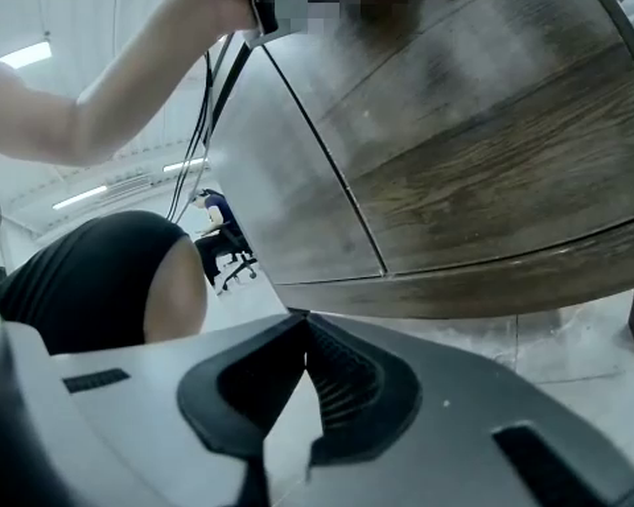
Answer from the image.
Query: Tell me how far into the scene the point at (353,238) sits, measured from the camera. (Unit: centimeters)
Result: About 31.5 centimeters
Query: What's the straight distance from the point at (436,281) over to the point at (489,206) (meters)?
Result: About 0.122 meters
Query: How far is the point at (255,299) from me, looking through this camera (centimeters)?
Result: About 204.0 centimeters
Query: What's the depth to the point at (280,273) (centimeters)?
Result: About 53.0 centimeters
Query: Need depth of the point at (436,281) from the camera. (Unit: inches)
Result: About 10.0 inches
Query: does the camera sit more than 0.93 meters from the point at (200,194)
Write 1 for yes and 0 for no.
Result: 1
